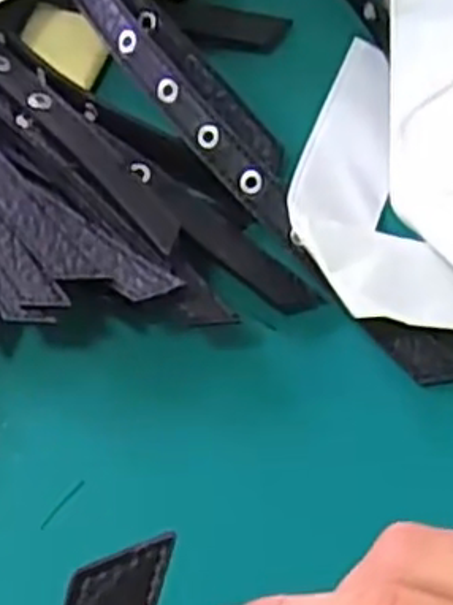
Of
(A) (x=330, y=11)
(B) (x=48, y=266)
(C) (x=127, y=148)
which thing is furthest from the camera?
(A) (x=330, y=11)

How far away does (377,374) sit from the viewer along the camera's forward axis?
0.421m

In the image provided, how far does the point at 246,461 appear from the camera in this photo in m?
0.421

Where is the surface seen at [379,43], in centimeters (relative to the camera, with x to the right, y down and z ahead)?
(7.7, -12.8, 49.0)

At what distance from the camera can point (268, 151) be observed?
45.6 cm

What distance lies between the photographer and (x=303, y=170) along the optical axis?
17.55 inches

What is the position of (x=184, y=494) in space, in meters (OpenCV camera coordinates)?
(-0.019, 0.087, 0.418)

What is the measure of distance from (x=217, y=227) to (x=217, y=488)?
0.392 feet

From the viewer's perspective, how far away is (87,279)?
40.0 centimetres

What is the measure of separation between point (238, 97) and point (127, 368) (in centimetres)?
14.3

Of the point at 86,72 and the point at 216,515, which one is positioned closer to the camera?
the point at 216,515

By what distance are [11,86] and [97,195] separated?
7.0cm

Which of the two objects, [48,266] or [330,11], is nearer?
[48,266]

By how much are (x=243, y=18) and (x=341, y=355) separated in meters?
0.182

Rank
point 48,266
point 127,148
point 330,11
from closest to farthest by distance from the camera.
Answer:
point 48,266 → point 127,148 → point 330,11

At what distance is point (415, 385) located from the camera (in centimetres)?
41.7

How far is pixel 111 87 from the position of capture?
18.57 inches

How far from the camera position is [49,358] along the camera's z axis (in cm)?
42.3

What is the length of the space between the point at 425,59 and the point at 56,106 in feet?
0.572

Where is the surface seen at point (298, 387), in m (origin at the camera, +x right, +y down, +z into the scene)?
(0.033, 0.039, 0.425)

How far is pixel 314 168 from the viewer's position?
17.63 inches

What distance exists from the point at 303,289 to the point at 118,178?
9.5 cm

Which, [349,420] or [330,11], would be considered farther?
[330,11]
